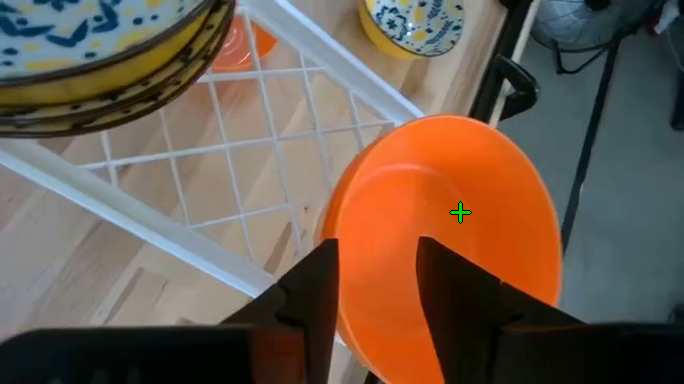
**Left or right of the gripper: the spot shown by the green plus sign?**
right

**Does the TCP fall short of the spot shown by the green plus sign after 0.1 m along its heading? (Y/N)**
N

